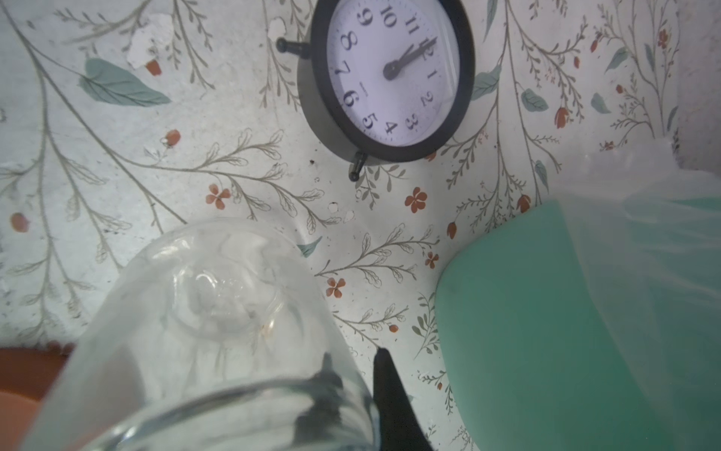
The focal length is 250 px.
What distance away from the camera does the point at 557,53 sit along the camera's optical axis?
0.662 ft

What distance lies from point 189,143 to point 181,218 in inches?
1.45

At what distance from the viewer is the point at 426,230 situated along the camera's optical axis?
0.187 m

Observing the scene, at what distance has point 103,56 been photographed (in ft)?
0.372

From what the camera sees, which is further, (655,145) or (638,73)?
(655,145)

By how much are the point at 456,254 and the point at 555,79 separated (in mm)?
157

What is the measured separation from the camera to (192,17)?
0.121 m

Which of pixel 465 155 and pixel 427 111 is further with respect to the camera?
pixel 465 155

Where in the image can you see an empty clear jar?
(202, 313)

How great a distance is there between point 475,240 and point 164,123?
212 mm

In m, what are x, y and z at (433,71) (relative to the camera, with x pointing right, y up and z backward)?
(0.041, 0.074, -0.134)

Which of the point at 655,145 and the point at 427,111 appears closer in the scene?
the point at 427,111

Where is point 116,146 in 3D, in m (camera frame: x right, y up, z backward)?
(-0.115, 0.033, -0.120)

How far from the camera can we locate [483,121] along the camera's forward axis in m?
0.188

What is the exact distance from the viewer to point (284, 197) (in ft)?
0.489

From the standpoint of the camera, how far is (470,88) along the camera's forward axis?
13.3cm

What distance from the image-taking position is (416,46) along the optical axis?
129 millimetres

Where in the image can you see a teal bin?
(526,313)

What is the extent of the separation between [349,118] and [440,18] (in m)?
0.069

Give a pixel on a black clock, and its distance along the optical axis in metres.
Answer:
(390, 77), 0.129 metres
